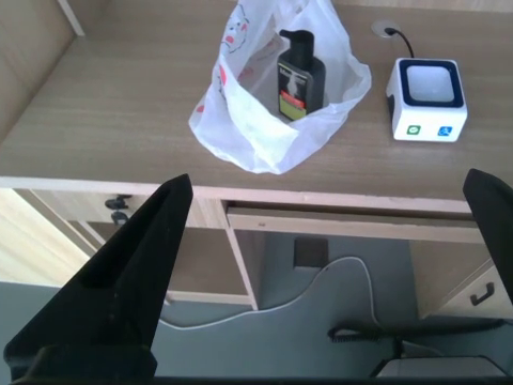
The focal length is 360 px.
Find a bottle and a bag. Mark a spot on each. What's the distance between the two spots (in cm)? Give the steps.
Bottle: pixel (299, 65), depth ≈ 44.4 cm
Bag: pixel (266, 143), depth ≈ 42.2 cm
Offset in the image plane ≈ 10.8 cm
Depth offset = 44.4 - 42.2 = 2.2 cm
Distance = sqrt(offset in the image plane^2 + depth offset^2) = sqrt(10.8^2 + 2.2^2) = 11.0 cm
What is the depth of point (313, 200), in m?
0.471
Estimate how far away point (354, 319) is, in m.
1.042
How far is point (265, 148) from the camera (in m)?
0.427
